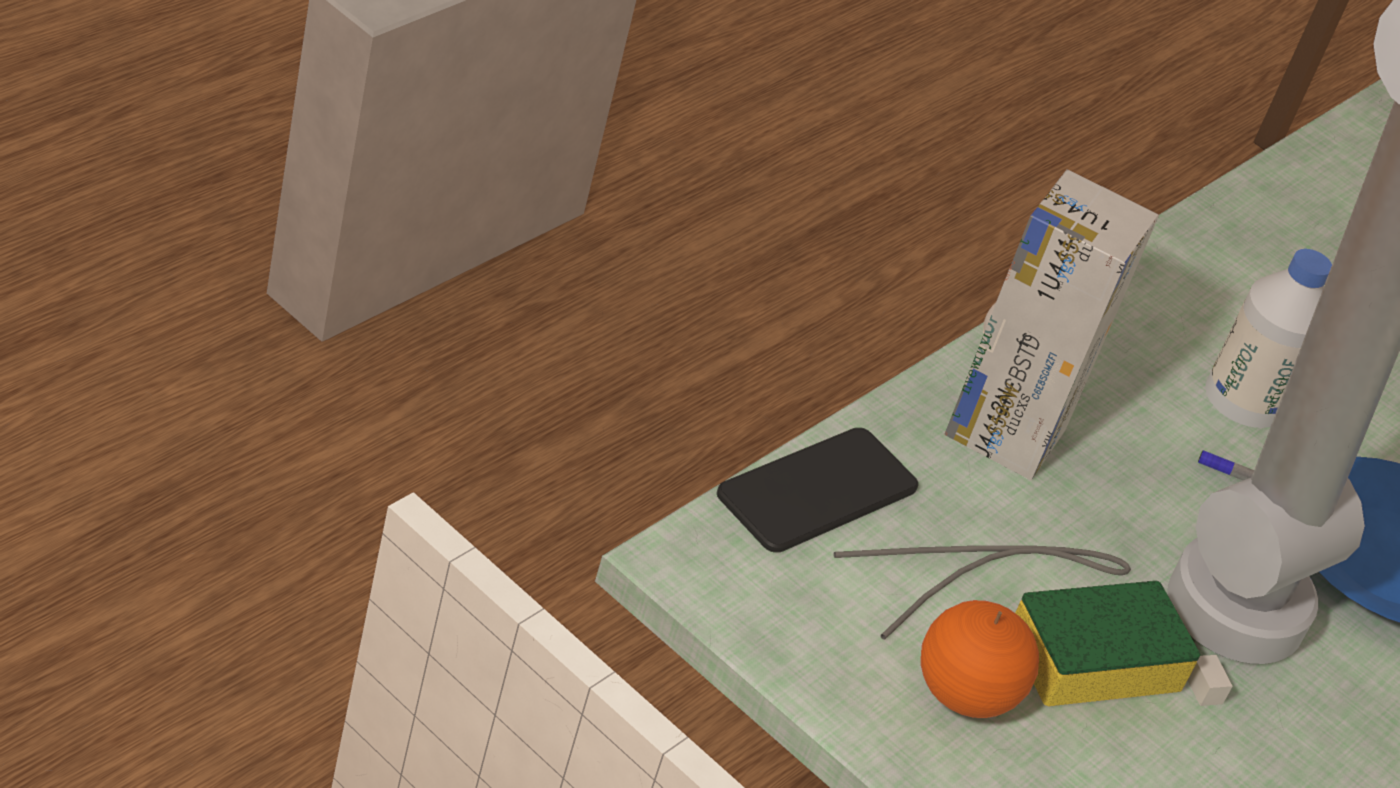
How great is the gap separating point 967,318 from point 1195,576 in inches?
65.74

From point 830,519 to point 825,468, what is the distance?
51 mm

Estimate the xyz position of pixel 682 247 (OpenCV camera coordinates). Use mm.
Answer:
(-23, -194, 3475)

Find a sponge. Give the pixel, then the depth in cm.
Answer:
(1107, 642), 177.1 cm

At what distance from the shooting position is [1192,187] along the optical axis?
3836mm

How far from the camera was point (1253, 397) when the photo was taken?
2016mm

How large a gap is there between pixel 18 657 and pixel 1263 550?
1.47 metres

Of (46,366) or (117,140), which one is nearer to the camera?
(46,366)

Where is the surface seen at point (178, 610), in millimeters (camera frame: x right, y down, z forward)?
(-563, 234, 2835)

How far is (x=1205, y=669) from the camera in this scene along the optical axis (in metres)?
1.80

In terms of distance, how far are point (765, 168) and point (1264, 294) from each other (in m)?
1.71

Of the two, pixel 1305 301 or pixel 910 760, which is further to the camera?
pixel 1305 301

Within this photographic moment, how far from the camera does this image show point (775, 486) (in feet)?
6.09

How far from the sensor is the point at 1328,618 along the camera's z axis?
189.6 cm

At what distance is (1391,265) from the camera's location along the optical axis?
1647 millimetres

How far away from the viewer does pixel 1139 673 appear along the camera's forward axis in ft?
5.82

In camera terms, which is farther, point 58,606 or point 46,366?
point 46,366

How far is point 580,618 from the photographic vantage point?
116.34 inches
